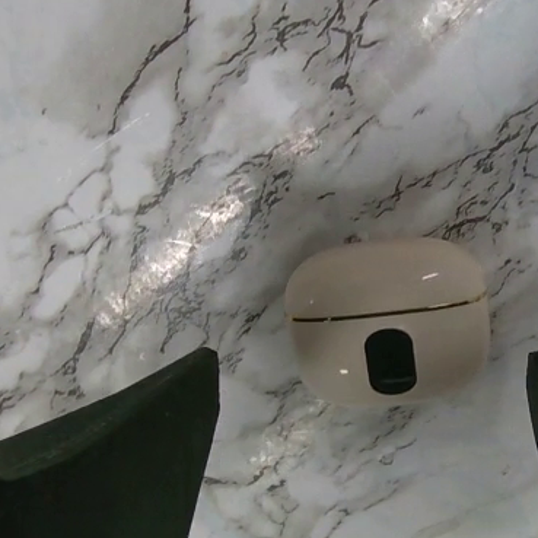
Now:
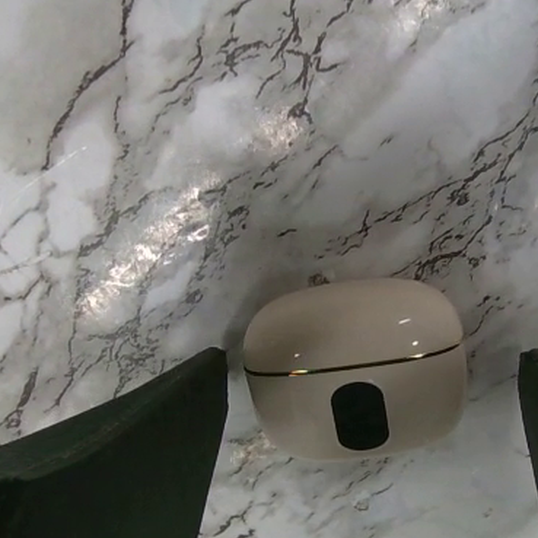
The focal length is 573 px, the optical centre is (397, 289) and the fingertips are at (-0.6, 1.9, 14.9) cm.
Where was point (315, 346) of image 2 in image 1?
[350, 295]
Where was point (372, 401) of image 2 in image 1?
[402, 347]
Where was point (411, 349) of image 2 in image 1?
[439, 299]
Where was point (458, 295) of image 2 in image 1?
[482, 257]
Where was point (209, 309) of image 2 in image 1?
[252, 266]
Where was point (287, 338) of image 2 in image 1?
[325, 289]
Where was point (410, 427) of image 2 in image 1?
[436, 374]
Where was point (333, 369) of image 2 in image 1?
[367, 315]
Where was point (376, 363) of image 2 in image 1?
[407, 311]
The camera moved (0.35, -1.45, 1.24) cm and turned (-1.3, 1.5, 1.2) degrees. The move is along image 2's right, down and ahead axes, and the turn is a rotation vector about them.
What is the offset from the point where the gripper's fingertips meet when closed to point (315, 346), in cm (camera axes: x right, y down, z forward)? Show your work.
Match in image 1: (350, 295)
Lens distortion: small
Corrected for the turn = (350, 295) rotated by (1.3, -1.5, -1.2) degrees = (335, 283)
Shift in y = 283 - 346 = -63 px
Pixels from centre = 283 - 289 = -6 px
Depth = (focal length * move down - pixels from centre * move ahead) / shift = (573 * (-1.45) - (-6) * 1.24) / (-63) = (-830.85 - (-7.44)) / (-63) = -823.41 / (-63) = 13.1 cm
Right of the camera = (x - centre x) * depth / focal length = (315 - 397) * 13.1 / 573 = -1.9 cm
Down from the camera = (y - centre y) * depth / focal length = (346 - 289) * 13.1 / 573 = 1.3 cm
From the fingertips = (right, down, depth) - fingertips = (-1.9, 1.3, 13.1) - (-0.6, 1.9, 14.9) = (-1.3, -0.6, -1.8) cm
Is that point where the fingertips would close? maybe
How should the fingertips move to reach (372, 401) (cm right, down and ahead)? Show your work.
Match in image 1: (402, 347)
Lens distortion: small
Corrected for the turn = (402, 347) rotated by (1.3, -1.5, -1.2) degrees = (388, 334)
Shift in y = 334 - 401 = -67 px
Pixels from centre = 334 - 289 = 45 px
Depth = (focal length * move down - pixels from centre * move ahead) / shift = (573 * (-1.45) - 45 * 1.24) / (-67) = (-830.85 - 55.8) / (-67) = -886.65 / (-67) = 13.2 cm
Right of the camera = (x - centre x) * depth / focal length = (372 - 397) * 13.2 / 573 = -0.6 cm
Down from the camera = (y - centre y) * depth / focal length = (401 - 289) * 13.2 / 573 = 2.6 cm
From the fingertips = (right, down, depth) - fingertips = (-0.6, 2.6, 13.2) - (-0.6, 1.9, 14.9) = (0.0, 0.7, -1.7) cm
Is that point where the fingertips would close? yes
